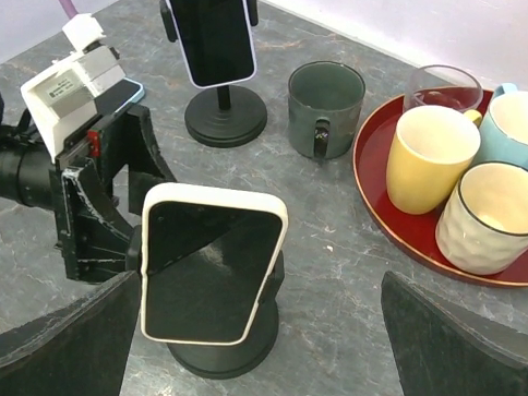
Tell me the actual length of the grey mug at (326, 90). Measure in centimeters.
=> About 11.7 cm.
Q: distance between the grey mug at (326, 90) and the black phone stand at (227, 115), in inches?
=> Best guess: 5.3 in.
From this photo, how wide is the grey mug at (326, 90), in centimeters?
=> I'd estimate 8.1 cm.
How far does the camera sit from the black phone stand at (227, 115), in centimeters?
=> 56.7 cm or so.
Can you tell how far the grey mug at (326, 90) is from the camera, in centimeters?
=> Roughly 53.2 cm from the viewpoint.
